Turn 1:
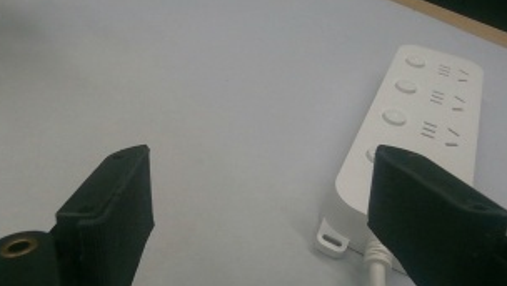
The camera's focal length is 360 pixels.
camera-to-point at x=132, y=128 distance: 25.1 cm
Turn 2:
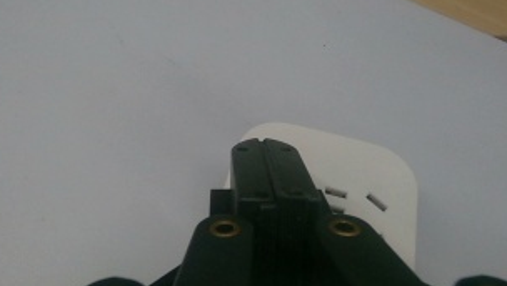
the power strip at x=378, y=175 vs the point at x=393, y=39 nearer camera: the power strip at x=378, y=175
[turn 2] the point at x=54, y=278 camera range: 13.6 cm
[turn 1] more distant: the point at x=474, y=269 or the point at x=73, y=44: the point at x=73, y=44
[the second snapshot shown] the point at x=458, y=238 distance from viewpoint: 15.9 cm
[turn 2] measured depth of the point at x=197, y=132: 17.7 cm
